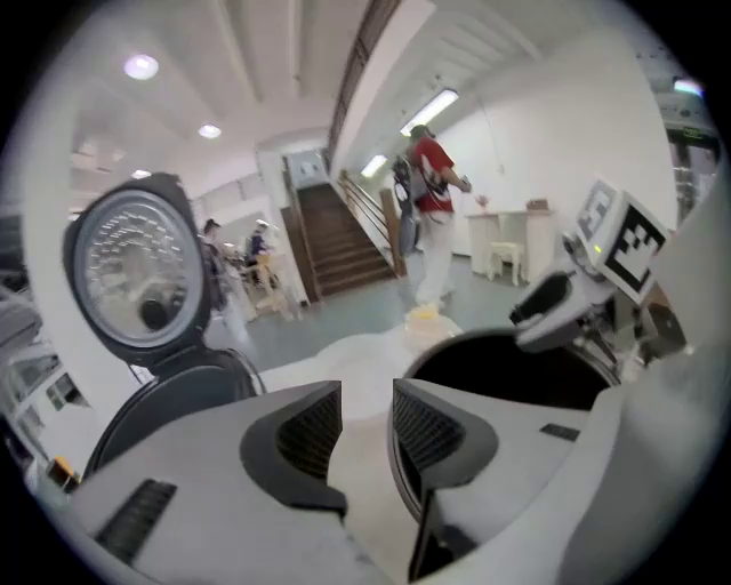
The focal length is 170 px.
> What's the depth of pixel (465, 282) in this frame, in feet? A rough figure will do.
6 ft
> So how far away from us is pixel (346, 135) in this picture, in feet? A rough figure will do.
8 ft
> What's the depth to pixel (257, 265), in feet? A rough figure will do.
5 ft
> Distance, pixel (323, 223) to pixel (326, 261), in feet? A rough figure will do.
4 ft
